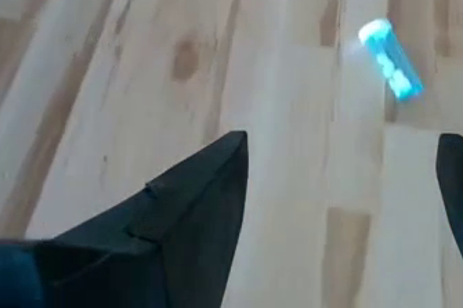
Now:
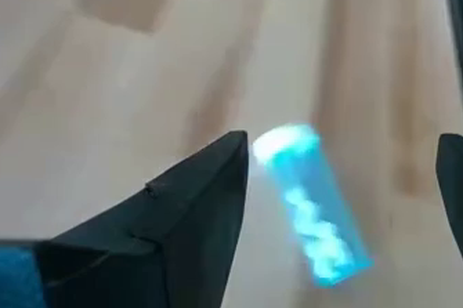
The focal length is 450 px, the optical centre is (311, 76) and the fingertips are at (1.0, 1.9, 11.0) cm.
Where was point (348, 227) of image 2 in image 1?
[410, 71]
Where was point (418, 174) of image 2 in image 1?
[451, 43]
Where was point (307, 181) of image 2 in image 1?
[387, 49]
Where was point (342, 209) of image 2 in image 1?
[406, 62]
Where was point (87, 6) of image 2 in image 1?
out of view
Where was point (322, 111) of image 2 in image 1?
[393, 10]
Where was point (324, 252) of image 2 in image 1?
[398, 84]
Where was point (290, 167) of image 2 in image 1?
[378, 43]
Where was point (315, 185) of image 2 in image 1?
[392, 51]
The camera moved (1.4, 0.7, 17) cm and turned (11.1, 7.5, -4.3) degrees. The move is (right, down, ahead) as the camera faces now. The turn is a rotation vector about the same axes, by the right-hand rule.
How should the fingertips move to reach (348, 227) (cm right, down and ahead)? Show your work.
Same point in image 1: (410, 71)
Lens distortion: small
Without the rotation = (410, 71) rotated by (-11.1, -7.5, 4.3) degrees = (348, 164)
Disparity in y = 164 - 227 = -63 px
Pixels from centre = 164 - 76 = 88 px
Depth = (focal length · move down - pixels from centre · move ahead) / disparity = (450 · 0.7 - 88 · 17) / (-63) = (315 - 1496) / (-63) = -1181 / (-63) = 18.7 cm
Right of the camera = (x - centre x) · depth / focal length = (348 - 311) · 18.7 / 450 = 1.5 cm
Down from the camera = (y - centre y) · depth / focal length = (227 - 76) · 18.7 / 450 = 6.3 cm
Offset = (right, down, depth) - fingertips = (1.5, 6.3, 18.7) - (1.0, 1.9, 11.0) = (0.5, 4.4, 7.7) cm
Is that point where the fingertips would close? no
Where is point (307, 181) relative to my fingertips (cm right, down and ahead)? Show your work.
Same point in image 1: (387, 49)
Lens distortion: small
Without the rotation = (387, 49) rotated by (-11.1, -7.5, 4.3) degrees = (326, 140)
Disparity in y = 140 - 181 = -41 px
Pixels from centre = 140 - 76 = 64 px
Depth = (focal length · move down - pixels from centre · move ahead) / disparity = (450 · 0.7 - 64 · 17) / (-41) = (315 - 1088) / (-41) = -773 / (-41) = 18.9 cm
Right of the camera = (x - centre x) · depth / focal length = (307 - 311) · 18.9 / 450 = -0.2 cm
Down from the camera = (y - centre y) · depth / focal length = (181 - 76) · 18.9 / 450 = 4.4 cm
Offset = (right, down, depth) - fingertips = (-0.2, 4.4, 18.9) - (1.0, 1.9, 11.0) = (-1.2, 2.5, 7.9) cm
Is that point where the fingertips would close? no
